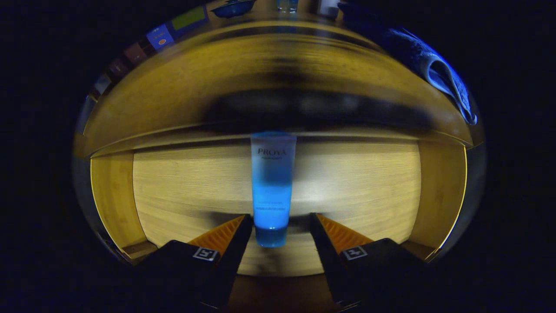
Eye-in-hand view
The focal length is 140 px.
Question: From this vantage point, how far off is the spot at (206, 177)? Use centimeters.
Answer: Around 13.3 centimeters.

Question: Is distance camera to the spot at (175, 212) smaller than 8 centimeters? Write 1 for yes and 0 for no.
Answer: 0

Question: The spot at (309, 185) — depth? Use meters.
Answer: Around 0.127 meters.

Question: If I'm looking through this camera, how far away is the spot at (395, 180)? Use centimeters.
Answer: Around 12.9 centimeters.

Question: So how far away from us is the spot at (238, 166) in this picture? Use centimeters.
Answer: Around 13.4 centimeters.

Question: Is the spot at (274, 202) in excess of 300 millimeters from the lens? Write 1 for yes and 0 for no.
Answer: 0

